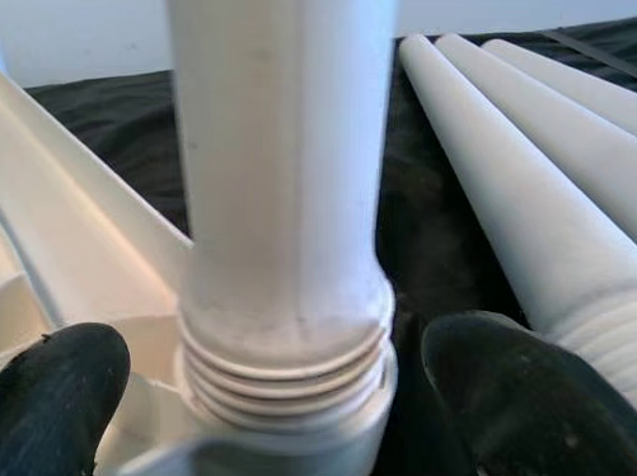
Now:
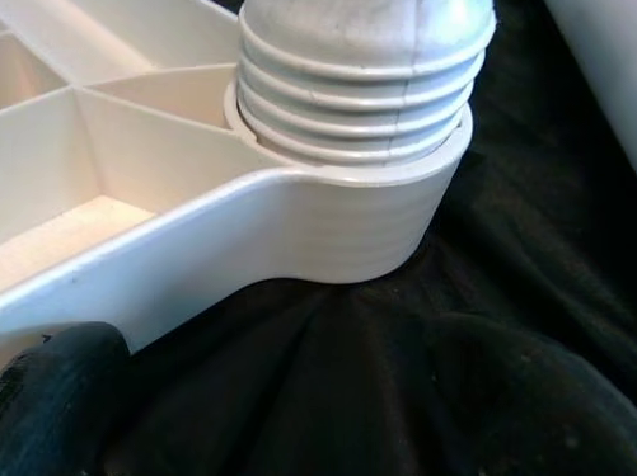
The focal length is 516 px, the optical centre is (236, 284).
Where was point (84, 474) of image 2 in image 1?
on the gripper
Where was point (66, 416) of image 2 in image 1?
on the gripper
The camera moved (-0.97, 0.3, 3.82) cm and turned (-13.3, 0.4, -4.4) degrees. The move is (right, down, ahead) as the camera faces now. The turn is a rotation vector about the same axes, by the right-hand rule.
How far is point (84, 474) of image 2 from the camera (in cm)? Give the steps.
Same point in image 1: it moves with the camera, so can't triangulate
Depth ≈ 7.9 cm
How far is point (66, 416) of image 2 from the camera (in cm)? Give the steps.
Same point in image 1: it moves with the camera, so can't triangulate
Depth ≈ 7.0 cm
